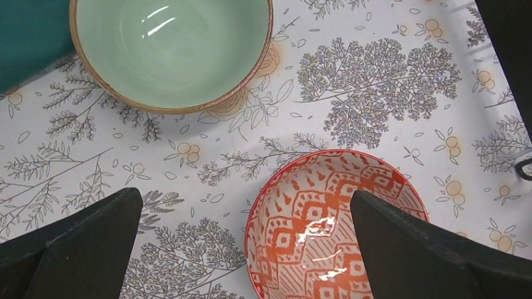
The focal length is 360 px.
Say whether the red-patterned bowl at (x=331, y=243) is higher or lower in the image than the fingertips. Lower
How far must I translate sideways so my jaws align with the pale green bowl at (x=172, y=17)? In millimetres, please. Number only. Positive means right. -52
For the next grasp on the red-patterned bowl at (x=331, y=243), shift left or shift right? right
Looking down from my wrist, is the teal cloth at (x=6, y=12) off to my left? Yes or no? Yes
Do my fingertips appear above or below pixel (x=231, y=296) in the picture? Above
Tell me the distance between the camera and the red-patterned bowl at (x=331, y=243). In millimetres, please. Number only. 267
